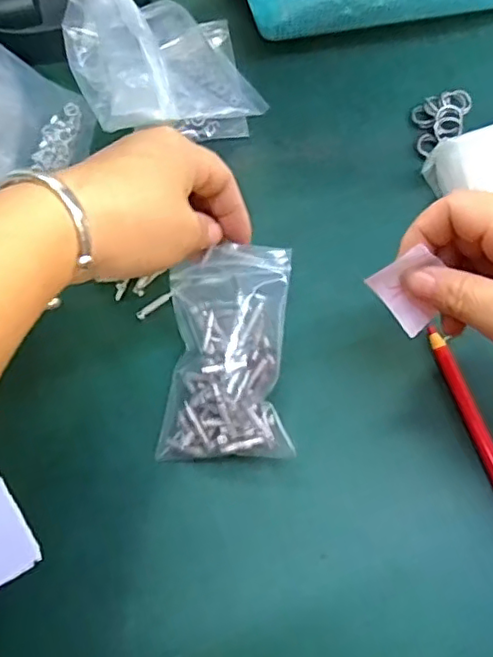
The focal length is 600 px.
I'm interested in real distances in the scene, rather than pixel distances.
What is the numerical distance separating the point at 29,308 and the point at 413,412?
21.7cm

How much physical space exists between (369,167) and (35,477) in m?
0.282

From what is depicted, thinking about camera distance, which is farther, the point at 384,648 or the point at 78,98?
the point at 78,98

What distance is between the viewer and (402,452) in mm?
334

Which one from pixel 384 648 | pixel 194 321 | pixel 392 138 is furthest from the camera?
pixel 392 138

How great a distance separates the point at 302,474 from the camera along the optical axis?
1.084 ft

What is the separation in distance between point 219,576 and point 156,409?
9.1 centimetres

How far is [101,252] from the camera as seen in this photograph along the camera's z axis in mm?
244

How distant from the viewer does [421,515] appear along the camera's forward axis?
32.1 cm

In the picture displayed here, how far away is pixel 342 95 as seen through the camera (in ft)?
1.453

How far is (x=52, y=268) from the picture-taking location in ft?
0.740

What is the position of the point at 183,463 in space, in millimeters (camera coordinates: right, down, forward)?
(-33, 71, 332)

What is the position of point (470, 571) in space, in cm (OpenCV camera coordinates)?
(11.3, 12.1, 31.0)

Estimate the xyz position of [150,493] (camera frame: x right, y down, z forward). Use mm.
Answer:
(-50, 85, 330)

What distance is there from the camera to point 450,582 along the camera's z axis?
30.9 cm

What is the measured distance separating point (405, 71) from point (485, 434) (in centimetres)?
28.6

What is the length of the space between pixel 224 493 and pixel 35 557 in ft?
0.322

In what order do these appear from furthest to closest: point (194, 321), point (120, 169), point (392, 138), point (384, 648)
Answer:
point (392, 138), point (194, 321), point (384, 648), point (120, 169)

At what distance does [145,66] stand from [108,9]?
0.046 meters

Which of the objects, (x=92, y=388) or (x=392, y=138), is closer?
(x=92, y=388)

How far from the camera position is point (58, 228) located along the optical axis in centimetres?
22.6

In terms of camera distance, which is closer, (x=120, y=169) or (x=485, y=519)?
(x=120, y=169)

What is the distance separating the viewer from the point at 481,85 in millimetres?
436
